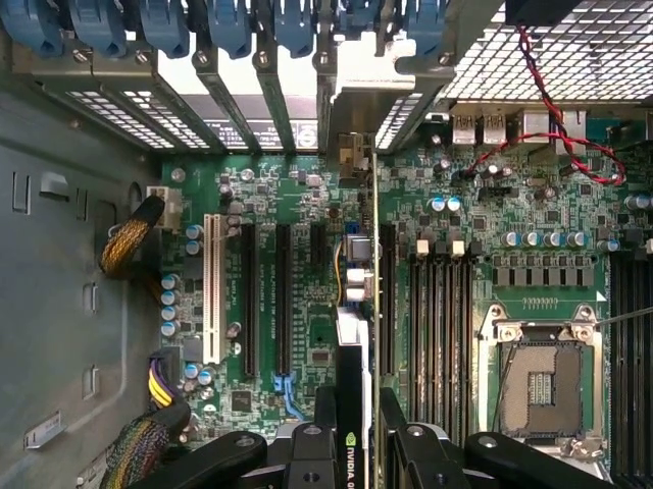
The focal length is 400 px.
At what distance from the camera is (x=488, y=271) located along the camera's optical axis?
0.803 feet

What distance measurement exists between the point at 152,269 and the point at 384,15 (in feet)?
0.599

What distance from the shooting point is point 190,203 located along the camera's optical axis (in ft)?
0.798

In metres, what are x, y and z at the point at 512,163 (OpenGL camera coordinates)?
(0.114, 0.053, -0.244)

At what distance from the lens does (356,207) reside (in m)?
0.245

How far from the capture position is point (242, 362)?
0.243 metres

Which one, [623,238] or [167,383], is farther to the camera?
[623,238]

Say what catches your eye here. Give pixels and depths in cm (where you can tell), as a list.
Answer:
- empty CPU socket (536, 382): 24.3 cm
- gpu (352, 409)

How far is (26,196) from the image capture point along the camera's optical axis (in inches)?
5.65

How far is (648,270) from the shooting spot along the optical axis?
0.794ft

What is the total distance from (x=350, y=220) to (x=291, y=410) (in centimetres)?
11.6

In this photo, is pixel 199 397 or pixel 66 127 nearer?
pixel 66 127

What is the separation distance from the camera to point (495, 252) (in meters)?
0.245

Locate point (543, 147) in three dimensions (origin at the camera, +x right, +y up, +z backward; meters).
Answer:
(0.124, 0.058, -0.226)

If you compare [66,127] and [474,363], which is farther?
[474,363]

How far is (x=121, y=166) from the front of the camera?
0.693ft

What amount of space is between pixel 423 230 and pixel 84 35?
0.624ft

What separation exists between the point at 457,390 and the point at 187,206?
19.9 cm
